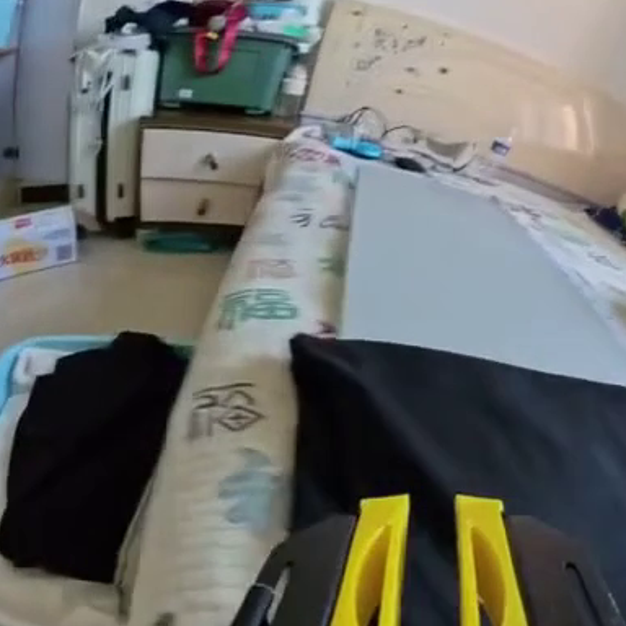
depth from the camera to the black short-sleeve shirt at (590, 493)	11 in
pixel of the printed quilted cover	(232, 346)
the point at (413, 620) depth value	7 in
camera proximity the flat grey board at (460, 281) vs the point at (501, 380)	The point at (501, 380)
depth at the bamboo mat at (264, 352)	Not in the image
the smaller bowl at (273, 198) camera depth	No smaller bowl visible
